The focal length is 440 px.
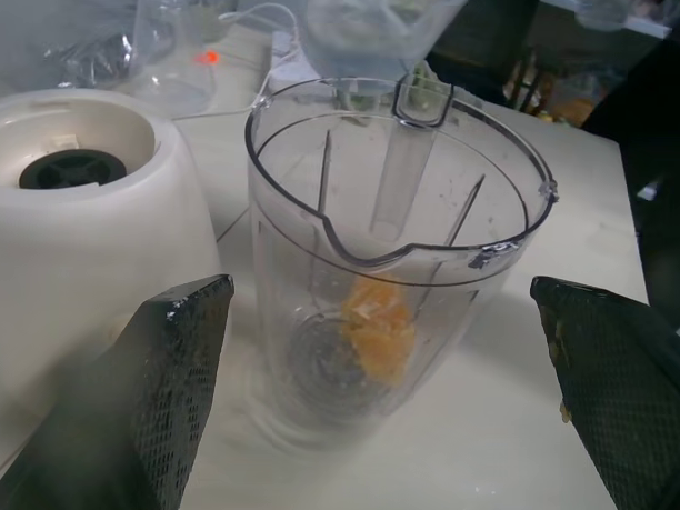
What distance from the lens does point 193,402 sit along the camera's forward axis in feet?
0.243

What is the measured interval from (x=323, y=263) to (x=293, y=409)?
16.4 cm

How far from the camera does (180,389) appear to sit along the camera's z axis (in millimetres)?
69

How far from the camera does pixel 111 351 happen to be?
0.205 feet

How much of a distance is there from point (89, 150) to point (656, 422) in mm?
255

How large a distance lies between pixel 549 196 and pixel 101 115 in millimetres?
221

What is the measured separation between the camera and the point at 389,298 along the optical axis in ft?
0.530

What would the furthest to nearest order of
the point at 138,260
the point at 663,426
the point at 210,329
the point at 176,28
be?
the point at 176,28 → the point at 138,260 → the point at 210,329 → the point at 663,426

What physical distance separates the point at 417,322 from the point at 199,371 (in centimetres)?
11.9

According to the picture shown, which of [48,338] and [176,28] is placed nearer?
[48,338]

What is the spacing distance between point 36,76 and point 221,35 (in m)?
0.284

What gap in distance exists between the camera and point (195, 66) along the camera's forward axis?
0.578 meters

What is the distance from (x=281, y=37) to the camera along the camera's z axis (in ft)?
2.127

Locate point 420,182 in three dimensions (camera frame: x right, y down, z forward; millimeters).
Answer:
(45, -40, 243)

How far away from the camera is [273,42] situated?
25.04 inches

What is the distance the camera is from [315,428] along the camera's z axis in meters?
0.273

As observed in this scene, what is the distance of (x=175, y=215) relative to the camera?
20.6 cm

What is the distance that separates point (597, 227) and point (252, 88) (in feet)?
1.487

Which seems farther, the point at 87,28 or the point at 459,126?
the point at 87,28

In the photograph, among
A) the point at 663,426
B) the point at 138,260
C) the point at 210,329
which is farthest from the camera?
the point at 138,260

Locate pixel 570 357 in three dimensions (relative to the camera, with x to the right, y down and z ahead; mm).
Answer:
(45, 20, 85)

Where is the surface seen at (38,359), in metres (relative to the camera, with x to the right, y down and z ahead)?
(-0.150, 0.052, 0.215)

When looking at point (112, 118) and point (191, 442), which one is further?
point (112, 118)
